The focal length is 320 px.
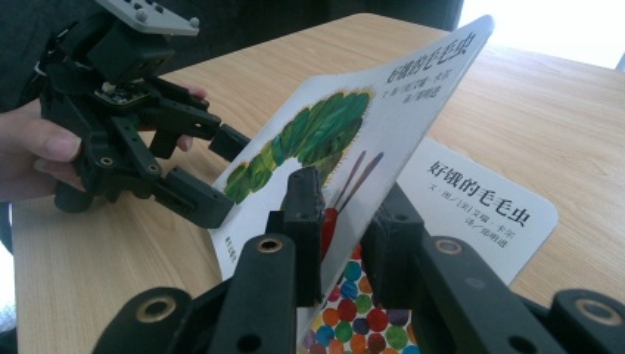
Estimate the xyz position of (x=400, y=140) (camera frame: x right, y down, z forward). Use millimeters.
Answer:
(24, -10, 86)

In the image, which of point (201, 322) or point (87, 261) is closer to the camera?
point (201, 322)

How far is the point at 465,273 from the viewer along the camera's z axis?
62 millimetres

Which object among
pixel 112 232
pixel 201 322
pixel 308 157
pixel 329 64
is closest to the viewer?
pixel 201 322

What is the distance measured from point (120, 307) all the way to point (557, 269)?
10.38 inches

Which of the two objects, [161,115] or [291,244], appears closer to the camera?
[291,244]

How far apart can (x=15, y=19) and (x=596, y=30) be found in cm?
190.3

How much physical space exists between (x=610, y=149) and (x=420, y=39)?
0.310m

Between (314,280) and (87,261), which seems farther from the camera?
(87,261)

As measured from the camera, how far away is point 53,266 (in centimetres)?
21.8

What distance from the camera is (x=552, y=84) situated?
0.359m

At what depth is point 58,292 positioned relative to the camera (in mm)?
202

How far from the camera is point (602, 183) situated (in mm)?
240

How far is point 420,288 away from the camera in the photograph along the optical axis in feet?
0.240

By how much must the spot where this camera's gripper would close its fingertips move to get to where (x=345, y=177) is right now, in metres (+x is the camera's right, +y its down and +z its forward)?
(0.002, -0.006, -0.007)

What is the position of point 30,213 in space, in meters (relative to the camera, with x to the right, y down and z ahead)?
(-0.231, 0.030, 0.261)

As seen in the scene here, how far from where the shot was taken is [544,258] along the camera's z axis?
196mm

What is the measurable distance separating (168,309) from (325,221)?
4.8 cm

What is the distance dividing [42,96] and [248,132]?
17.2cm

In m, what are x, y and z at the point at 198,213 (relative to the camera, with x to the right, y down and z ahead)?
(-0.065, 0.021, 0.184)

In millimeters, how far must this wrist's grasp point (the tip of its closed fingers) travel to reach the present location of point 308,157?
58

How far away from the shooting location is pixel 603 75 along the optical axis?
14.42 inches

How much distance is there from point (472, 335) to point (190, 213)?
6.47 inches

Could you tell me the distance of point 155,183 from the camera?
176 mm

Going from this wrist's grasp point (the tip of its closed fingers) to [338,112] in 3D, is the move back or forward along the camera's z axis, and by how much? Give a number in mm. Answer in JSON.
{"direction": "forward", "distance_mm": 54}

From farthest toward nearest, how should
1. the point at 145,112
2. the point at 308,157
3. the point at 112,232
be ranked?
1. the point at 112,232
2. the point at 145,112
3. the point at 308,157

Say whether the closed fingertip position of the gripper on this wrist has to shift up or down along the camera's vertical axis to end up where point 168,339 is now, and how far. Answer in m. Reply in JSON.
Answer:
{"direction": "down", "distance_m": 0.019}
